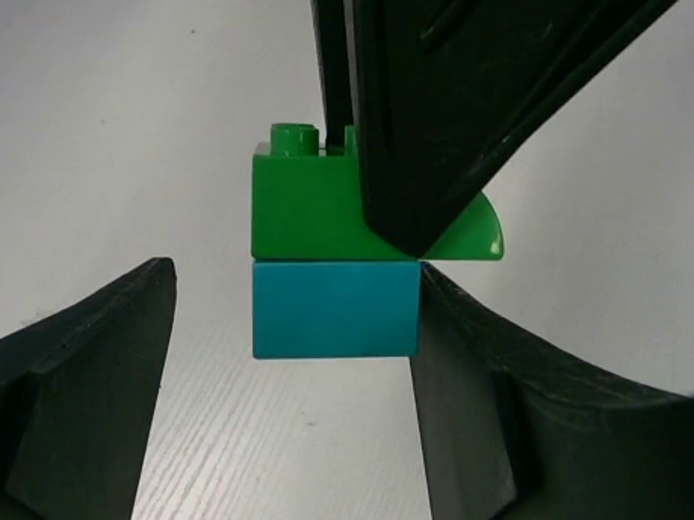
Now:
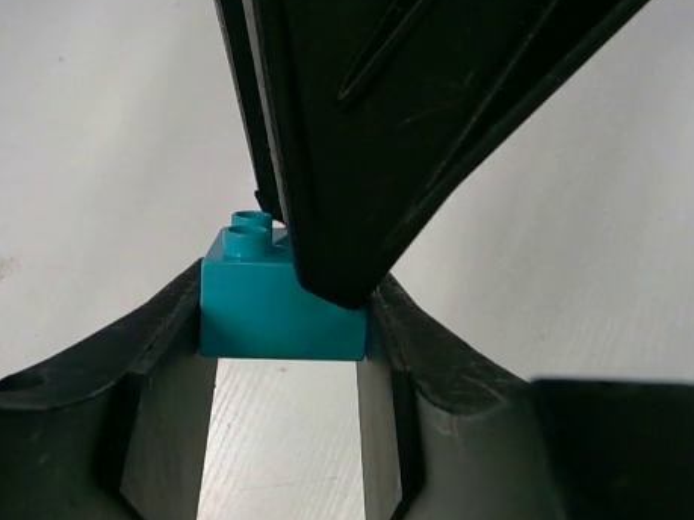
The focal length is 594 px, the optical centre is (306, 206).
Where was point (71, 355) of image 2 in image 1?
on the gripper
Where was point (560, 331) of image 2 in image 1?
hidden
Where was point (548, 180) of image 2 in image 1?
[567, 240]
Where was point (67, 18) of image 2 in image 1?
[108, 84]
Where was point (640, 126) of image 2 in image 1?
[656, 188]
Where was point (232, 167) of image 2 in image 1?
hidden
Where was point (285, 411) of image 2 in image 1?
[313, 466]
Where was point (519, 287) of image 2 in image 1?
hidden
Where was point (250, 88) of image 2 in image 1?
moved
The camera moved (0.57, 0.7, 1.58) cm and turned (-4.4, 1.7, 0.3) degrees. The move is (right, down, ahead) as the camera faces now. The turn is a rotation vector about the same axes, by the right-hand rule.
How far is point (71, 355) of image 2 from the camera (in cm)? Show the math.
In image 1: it moves with the camera, so can't triangulate
Depth by eye ≈ 8.6 cm
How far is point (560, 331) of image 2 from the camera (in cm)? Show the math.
In image 1: hidden, so can't triangulate
Depth by eye ≈ 30.3 cm
